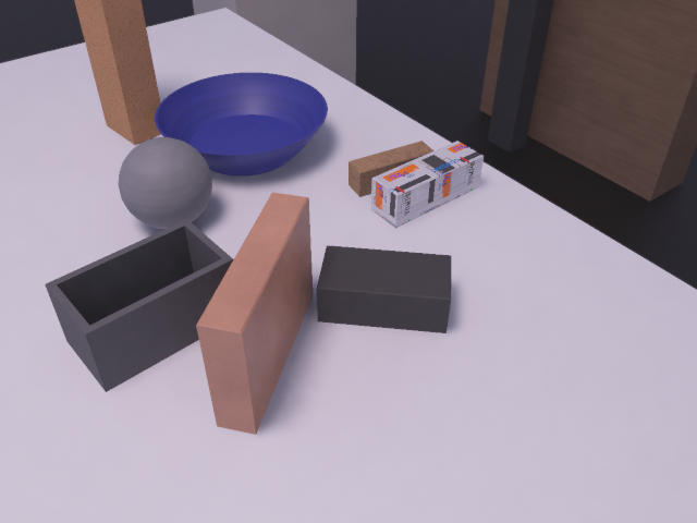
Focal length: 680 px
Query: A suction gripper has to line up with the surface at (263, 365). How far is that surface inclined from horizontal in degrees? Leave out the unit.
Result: 90
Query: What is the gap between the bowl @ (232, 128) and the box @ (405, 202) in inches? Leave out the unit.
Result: 2
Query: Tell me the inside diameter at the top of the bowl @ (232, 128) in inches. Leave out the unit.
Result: 5
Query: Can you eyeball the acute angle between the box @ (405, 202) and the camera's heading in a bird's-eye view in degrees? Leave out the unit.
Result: 52
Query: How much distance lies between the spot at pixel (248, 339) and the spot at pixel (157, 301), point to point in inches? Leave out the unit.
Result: 3
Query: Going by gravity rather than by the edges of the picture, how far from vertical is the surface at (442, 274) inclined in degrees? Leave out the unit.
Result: 90
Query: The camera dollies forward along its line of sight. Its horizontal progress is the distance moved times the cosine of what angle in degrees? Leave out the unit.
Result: 40
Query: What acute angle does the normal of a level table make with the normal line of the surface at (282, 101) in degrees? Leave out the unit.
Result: 51
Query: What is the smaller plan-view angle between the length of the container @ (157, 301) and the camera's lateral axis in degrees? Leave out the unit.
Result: 41
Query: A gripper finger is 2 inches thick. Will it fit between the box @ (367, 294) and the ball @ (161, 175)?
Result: yes
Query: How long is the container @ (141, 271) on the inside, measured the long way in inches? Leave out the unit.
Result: 3
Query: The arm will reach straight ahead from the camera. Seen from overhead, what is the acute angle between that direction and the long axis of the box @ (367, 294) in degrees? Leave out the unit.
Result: 83
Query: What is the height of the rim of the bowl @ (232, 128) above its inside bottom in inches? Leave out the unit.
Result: 1
